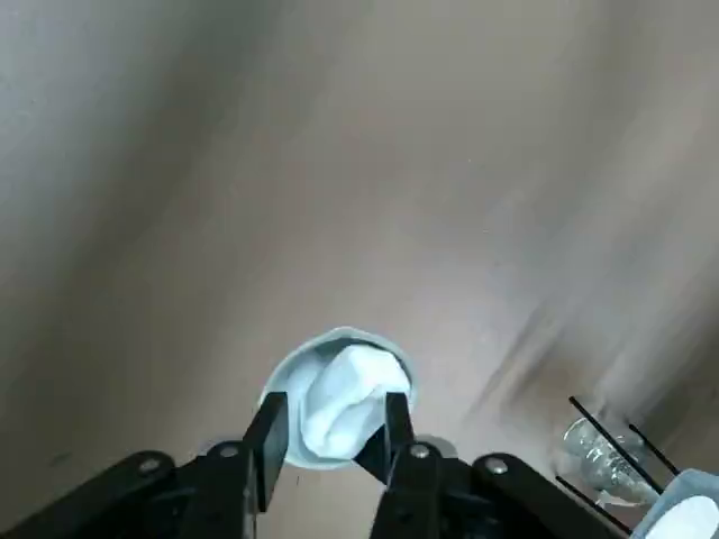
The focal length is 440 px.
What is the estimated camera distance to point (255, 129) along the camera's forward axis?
306mm

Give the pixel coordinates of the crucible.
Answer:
(293, 395)

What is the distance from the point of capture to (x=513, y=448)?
478 millimetres

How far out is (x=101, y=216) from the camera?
299mm

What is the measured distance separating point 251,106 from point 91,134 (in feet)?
0.343

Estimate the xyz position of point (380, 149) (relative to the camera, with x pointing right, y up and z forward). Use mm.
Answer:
(14, 96, 334)

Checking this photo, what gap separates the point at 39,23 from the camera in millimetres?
259

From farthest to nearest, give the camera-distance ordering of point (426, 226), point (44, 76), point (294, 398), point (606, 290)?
point (606, 290), point (426, 226), point (44, 76), point (294, 398)

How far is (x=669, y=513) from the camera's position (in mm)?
360

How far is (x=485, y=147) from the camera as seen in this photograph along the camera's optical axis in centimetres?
35.5

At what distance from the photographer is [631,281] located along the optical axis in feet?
1.452

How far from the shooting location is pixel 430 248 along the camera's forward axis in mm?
372

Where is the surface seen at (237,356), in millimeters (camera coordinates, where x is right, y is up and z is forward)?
(-102, -67, 359)

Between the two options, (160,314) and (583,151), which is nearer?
(160,314)

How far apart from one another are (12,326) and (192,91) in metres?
0.209

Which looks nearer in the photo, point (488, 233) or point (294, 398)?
point (294, 398)

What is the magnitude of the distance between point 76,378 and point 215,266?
0.137m

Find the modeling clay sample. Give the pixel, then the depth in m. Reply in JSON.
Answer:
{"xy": [340, 401], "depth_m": 0.153}

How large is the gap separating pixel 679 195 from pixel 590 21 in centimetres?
19.5
